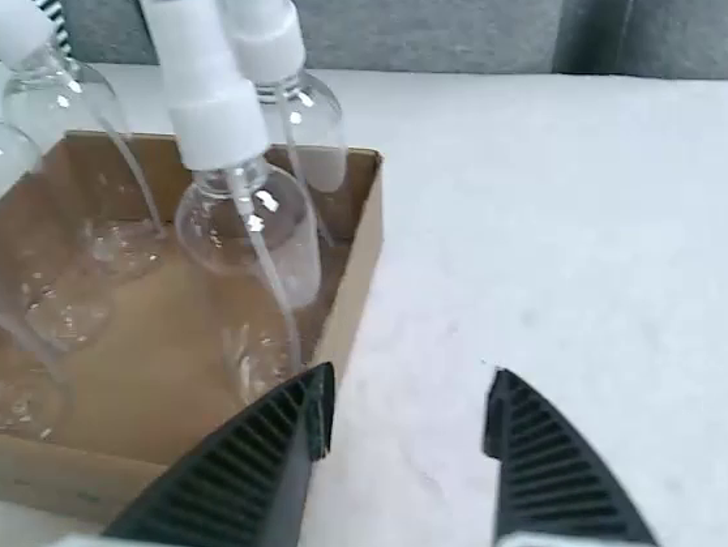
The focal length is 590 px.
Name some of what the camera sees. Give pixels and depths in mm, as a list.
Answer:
- white spray tops (206, 65): 148 mm

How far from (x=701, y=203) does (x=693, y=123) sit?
2.70 inches

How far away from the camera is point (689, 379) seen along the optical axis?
0.758 feet

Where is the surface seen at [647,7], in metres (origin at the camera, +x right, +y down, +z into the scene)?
(0.192, -0.180, 0.398)

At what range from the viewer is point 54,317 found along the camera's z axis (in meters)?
0.263

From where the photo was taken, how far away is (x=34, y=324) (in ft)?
0.858

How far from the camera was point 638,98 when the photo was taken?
1.167 ft

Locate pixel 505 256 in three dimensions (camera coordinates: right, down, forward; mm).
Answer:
(68, -8, 282)

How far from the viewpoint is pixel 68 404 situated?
240mm

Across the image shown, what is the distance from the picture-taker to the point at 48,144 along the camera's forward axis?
24.6 centimetres

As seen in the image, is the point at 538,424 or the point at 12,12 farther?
the point at 12,12

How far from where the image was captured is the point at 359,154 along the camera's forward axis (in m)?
0.249

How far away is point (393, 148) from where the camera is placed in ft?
1.122

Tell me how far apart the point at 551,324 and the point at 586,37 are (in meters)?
0.257

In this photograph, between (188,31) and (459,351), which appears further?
(459,351)

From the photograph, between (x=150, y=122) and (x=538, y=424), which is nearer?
(x=538, y=424)

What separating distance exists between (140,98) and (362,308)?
0.276m

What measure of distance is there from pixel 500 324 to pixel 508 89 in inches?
7.40
